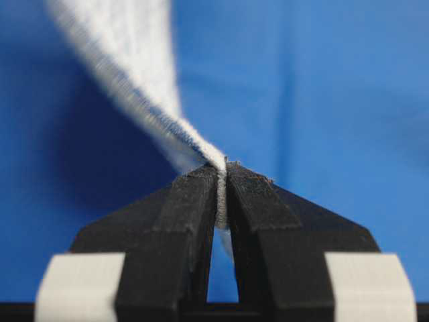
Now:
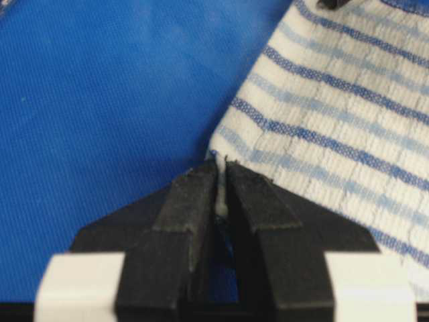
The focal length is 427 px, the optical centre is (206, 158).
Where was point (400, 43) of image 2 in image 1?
out of view
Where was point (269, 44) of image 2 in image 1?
out of view
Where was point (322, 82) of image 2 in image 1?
out of view
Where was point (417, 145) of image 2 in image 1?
out of view
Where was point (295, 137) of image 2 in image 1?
out of view
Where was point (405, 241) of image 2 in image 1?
out of view
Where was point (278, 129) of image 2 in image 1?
out of view
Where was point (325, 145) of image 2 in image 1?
out of view
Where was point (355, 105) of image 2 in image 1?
out of view
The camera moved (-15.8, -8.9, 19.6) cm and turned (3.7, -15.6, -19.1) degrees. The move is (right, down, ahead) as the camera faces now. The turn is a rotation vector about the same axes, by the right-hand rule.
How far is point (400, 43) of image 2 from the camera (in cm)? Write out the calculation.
Same point in image 1: out of view, so can't triangulate
Depth ≈ 17.9 cm
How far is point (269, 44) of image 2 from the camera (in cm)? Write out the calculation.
Same point in image 1: out of view, so can't triangulate
Depth ≈ 17.9 cm
